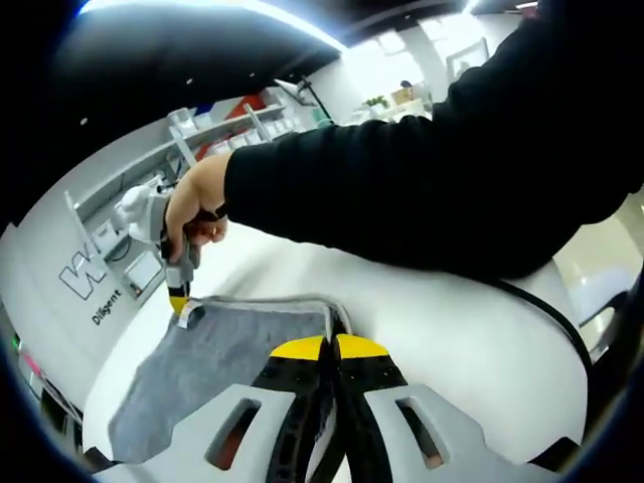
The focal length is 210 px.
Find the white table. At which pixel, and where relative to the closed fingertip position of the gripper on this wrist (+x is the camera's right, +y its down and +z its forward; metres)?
[463,341], offset (0.079, 0.006, -0.034)

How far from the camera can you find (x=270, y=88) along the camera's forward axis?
3.931m

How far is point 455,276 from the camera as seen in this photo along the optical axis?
0.425ft

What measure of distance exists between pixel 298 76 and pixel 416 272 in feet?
19.660

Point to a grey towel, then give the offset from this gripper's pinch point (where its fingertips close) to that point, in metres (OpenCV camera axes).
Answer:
[216, 362], offset (-0.107, 0.074, 0.043)

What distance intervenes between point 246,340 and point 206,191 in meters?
0.169

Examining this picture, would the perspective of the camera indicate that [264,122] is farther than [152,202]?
Yes

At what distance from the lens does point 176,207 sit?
0.715ft

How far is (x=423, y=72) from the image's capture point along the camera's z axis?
3315 mm

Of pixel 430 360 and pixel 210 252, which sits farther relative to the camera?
pixel 210 252

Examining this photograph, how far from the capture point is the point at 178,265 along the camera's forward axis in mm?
237

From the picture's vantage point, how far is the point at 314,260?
0.248 m

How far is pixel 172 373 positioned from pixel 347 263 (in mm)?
259

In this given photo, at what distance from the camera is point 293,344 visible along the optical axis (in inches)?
3.74

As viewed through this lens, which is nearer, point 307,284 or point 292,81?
point 307,284

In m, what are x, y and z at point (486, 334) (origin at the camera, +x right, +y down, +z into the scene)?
(0.088, 0.052, 0.083)

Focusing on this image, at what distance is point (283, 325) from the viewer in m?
0.173

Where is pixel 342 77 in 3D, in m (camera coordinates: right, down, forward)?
(0.417, -4.011, 4.180)

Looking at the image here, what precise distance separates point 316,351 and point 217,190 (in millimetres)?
198
